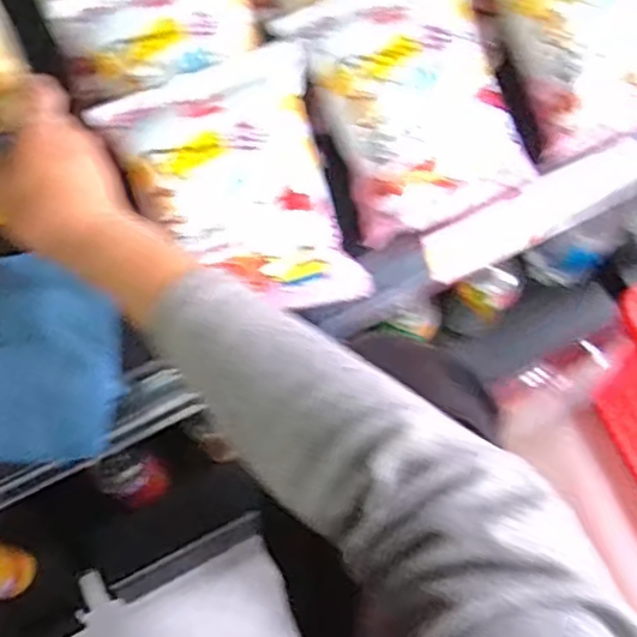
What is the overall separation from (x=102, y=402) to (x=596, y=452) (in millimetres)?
651

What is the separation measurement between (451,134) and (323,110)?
3.56 inches

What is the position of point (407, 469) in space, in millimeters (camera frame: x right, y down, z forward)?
(37, 64, 307)

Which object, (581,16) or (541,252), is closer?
(581,16)

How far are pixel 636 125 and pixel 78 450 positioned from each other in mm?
470

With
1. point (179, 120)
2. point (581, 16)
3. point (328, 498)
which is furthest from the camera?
point (581, 16)

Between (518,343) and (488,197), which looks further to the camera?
(518,343)

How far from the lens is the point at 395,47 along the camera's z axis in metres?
0.483

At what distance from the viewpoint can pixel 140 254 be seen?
0.373 metres

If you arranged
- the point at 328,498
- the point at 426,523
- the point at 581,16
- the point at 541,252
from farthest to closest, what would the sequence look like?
the point at 541,252
the point at 581,16
the point at 328,498
the point at 426,523

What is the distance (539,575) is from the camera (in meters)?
0.271

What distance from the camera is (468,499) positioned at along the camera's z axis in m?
0.295

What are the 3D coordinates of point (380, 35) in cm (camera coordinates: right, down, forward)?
(4.2, -19.5, 48.8)

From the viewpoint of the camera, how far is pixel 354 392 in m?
0.328

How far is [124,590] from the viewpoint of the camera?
28.86 inches

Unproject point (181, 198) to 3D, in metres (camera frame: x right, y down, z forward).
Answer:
(-0.089, -0.078, 0.456)

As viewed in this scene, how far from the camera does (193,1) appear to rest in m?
0.492

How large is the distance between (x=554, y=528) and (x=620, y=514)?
0.658 metres

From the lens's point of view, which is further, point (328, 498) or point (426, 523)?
point (328, 498)

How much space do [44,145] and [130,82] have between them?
4.03 inches

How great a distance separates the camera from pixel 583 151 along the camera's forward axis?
1.807 feet

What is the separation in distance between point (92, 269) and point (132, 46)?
185 millimetres

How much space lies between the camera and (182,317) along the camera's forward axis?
36.0 centimetres
